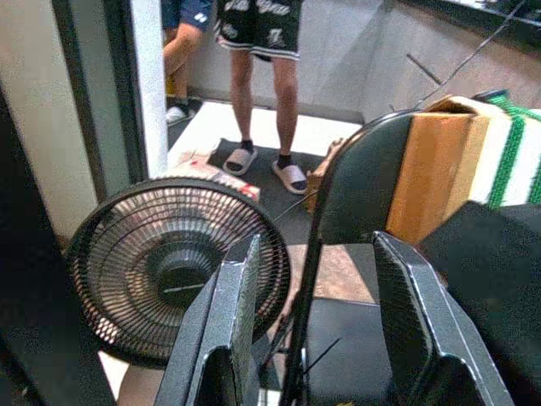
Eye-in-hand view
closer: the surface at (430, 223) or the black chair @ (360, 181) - The surface at (430, 223)
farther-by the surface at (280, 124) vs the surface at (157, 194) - 35.0 inches
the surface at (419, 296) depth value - 3.0 inches
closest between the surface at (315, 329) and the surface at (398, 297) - The surface at (398, 297)
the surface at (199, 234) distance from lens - 20.3 inches
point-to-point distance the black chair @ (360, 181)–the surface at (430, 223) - 4.2 inches
